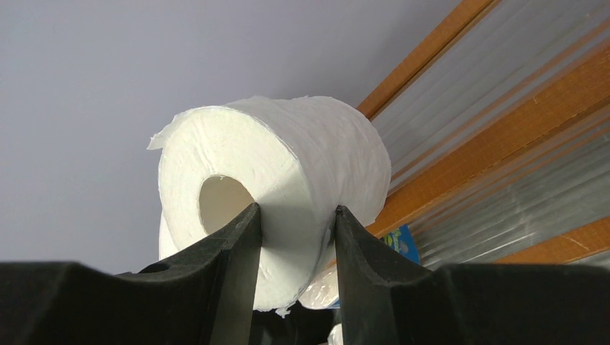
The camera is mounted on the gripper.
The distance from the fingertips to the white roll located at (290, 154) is 1.4 in.
